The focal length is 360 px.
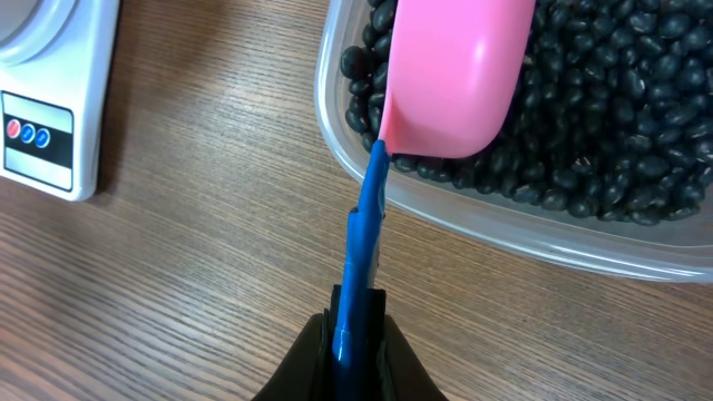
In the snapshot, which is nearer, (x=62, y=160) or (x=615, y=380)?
(x=615, y=380)

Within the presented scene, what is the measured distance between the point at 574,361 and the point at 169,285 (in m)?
0.244

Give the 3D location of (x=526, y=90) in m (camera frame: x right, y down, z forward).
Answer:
(0.075, -0.047, 0.156)

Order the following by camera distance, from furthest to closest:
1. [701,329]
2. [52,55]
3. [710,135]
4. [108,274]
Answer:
1. [108,274]
2. [52,55]
3. [701,329]
4. [710,135]

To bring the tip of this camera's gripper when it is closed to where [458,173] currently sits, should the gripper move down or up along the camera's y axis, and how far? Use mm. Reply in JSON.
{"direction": "up", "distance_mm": 45}

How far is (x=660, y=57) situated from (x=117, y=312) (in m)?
0.342

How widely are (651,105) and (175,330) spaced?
29.1 cm

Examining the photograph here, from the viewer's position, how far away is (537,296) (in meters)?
0.181

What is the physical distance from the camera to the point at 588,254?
10.9 cm

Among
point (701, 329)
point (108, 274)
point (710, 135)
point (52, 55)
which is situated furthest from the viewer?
point (108, 274)

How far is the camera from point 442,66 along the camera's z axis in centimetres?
11.3

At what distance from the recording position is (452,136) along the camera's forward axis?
4.80 inches

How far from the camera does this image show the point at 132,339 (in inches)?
10.06

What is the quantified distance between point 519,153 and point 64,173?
10.85 inches

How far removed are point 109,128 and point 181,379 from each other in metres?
0.180

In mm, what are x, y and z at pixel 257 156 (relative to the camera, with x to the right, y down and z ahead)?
(-57, -26, 219)

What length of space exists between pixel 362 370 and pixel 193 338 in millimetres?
208

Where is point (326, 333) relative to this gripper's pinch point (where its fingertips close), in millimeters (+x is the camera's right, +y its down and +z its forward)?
(-6, -4, -13)

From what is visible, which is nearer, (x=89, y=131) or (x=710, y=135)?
(x=710, y=135)

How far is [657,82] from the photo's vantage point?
0.144 m

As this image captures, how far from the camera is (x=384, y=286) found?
7.96 inches

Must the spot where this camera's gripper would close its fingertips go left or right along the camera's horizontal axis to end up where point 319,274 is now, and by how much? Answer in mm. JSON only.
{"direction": "left", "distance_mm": 20}

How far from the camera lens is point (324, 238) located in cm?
21.0

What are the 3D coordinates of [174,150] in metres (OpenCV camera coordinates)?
(-0.116, -0.032, 0.235)

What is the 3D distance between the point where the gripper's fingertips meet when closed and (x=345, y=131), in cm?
6.8

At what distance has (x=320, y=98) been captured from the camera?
12.8 centimetres
